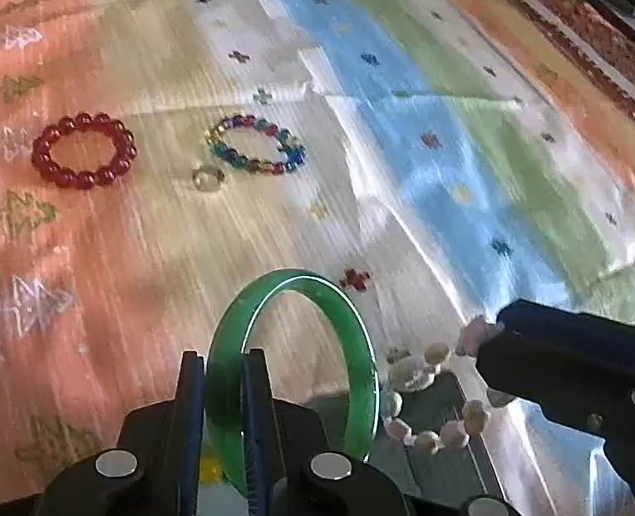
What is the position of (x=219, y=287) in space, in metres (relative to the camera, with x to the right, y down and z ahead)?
(-0.056, 0.017, 0.289)

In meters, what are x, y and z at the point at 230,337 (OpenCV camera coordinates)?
(-0.021, 0.019, 0.122)

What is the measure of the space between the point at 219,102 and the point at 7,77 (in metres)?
0.176

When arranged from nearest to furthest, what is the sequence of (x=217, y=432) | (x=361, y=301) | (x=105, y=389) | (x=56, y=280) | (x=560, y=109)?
(x=217, y=432), (x=105, y=389), (x=56, y=280), (x=361, y=301), (x=560, y=109)

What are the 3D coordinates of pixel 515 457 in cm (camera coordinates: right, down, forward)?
(12.2, 11.7, 27.3)

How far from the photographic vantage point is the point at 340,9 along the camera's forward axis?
0.542 m

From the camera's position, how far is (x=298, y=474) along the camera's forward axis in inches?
3.19

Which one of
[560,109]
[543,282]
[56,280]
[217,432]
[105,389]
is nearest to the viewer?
[217,432]

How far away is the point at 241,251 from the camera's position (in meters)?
0.309

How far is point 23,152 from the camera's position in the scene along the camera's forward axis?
0.988ft

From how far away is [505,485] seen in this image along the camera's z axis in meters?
0.260

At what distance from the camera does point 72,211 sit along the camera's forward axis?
11.30 inches

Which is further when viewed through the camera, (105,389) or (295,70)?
(295,70)

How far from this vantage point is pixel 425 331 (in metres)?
0.313

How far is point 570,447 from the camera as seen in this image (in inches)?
11.34

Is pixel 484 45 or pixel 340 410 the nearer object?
pixel 340 410

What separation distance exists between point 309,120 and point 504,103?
0.270 m

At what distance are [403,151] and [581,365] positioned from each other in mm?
322

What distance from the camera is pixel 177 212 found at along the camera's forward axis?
0.311 m

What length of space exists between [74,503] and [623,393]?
0.394 ft

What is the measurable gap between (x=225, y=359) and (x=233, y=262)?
187 millimetres

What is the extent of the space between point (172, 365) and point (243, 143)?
7.11 inches

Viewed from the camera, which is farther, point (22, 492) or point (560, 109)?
point (560, 109)
